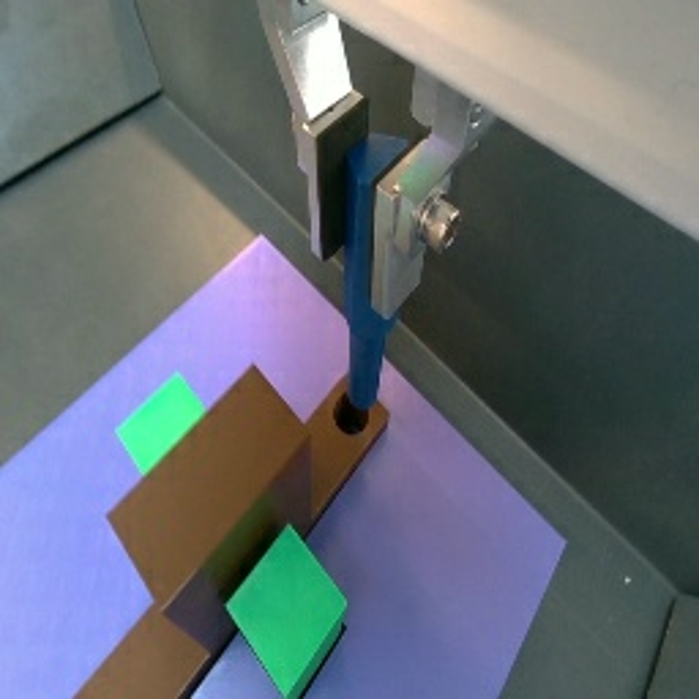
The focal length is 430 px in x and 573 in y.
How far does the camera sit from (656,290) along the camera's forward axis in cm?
21.9

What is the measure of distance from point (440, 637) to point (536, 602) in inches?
1.93

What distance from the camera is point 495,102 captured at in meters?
0.071

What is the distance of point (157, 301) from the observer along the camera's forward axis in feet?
1.074

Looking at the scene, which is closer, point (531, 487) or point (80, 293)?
point (531, 487)

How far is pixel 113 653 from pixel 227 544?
0.087 m

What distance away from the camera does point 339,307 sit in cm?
33.7

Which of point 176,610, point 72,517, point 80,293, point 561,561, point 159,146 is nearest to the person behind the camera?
point 176,610

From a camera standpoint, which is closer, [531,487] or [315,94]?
[315,94]

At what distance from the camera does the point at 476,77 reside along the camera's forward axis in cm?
7.1

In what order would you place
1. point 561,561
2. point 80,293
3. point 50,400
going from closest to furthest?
point 561,561, point 50,400, point 80,293

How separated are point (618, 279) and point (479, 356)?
94 millimetres

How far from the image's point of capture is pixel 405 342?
12.85 inches

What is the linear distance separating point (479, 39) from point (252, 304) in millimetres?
214

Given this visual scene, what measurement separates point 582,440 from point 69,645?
0.290m

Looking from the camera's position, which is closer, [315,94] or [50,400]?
[315,94]

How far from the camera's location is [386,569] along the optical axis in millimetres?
204

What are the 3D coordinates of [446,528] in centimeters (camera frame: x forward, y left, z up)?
(21.4, -5.3, -6.8)

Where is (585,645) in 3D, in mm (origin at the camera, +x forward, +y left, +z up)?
(244, -141, -129)

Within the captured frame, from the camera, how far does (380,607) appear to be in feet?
0.644

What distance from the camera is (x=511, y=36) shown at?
2.54 inches

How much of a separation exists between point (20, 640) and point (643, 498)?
0.331 meters

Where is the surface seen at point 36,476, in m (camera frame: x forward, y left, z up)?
(0.212, 0.153, -0.048)
